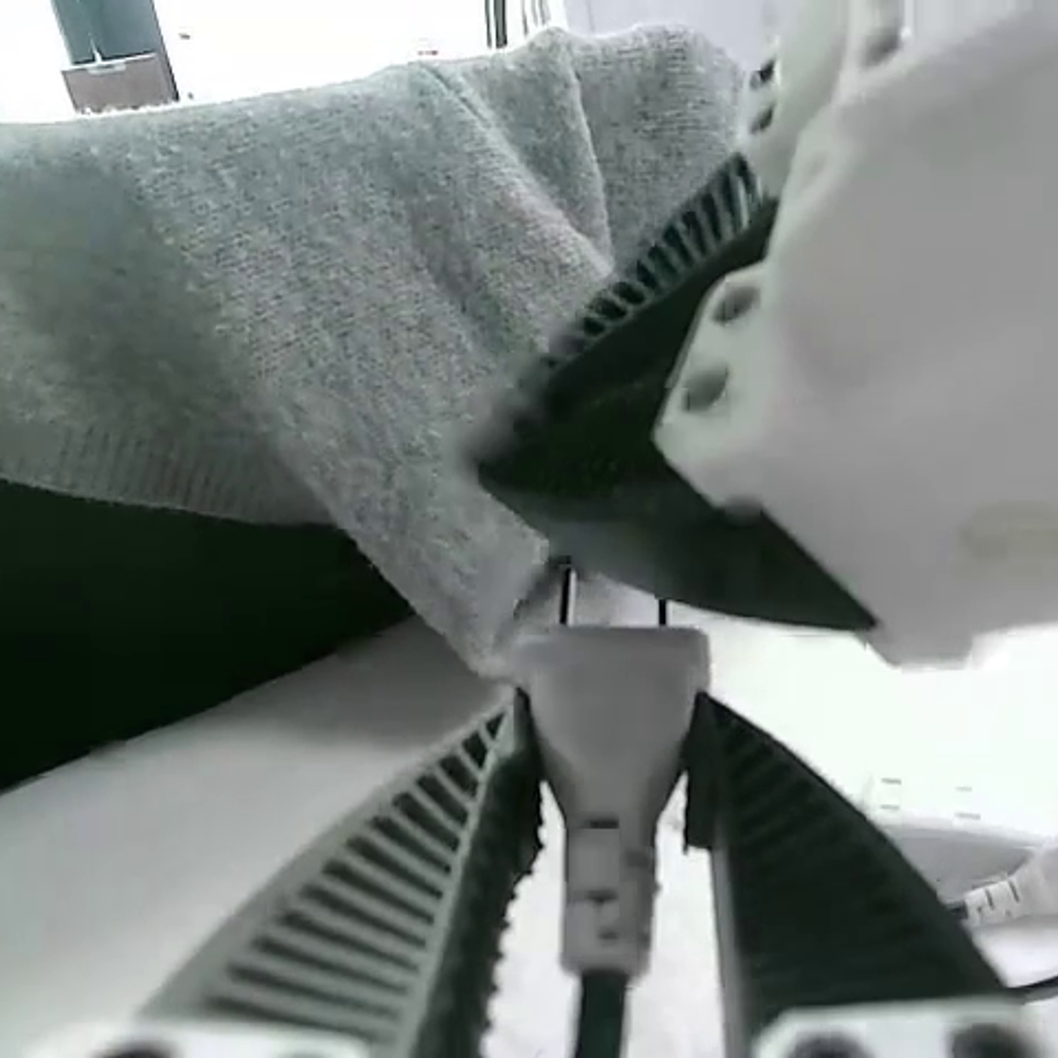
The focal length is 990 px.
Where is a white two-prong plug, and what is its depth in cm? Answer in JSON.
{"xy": [611, 673], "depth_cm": 13.2}
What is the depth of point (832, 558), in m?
0.109
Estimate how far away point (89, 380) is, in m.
0.345
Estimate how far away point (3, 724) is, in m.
0.433
